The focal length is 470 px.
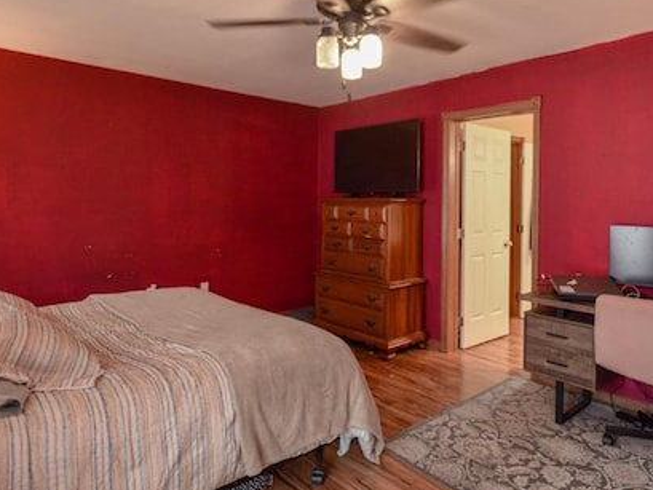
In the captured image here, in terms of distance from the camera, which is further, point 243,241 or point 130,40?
point 243,241

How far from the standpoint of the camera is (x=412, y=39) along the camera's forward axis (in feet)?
7.71

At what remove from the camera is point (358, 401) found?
7.85 ft

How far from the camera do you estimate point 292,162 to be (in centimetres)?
520

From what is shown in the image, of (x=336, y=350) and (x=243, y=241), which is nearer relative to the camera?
(x=336, y=350)

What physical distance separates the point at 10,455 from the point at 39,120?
9.62 ft

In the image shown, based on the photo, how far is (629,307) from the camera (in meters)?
2.28

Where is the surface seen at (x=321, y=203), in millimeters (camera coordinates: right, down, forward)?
(-37, -443, 4880)

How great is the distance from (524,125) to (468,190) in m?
1.50

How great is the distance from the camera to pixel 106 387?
182cm

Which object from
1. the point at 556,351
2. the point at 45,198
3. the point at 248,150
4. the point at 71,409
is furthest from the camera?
the point at 248,150

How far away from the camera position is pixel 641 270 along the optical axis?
2891 millimetres

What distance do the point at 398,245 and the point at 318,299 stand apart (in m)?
1.05

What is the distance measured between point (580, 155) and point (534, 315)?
1249mm

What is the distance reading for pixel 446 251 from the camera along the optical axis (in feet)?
13.8

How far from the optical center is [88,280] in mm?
3995

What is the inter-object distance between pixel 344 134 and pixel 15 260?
3004 mm

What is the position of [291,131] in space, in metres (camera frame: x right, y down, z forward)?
(-0.38, -1.27, 5.16)

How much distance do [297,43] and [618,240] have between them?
8.27 feet

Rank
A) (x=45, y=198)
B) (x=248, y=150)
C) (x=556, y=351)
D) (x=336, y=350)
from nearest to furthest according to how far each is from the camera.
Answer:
(x=336, y=350) → (x=556, y=351) → (x=45, y=198) → (x=248, y=150)

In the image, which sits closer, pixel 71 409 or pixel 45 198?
pixel 71 409

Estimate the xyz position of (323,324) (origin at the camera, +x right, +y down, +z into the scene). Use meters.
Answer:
(-0.02, 0.77, 4.70)

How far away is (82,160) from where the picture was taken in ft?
12.8
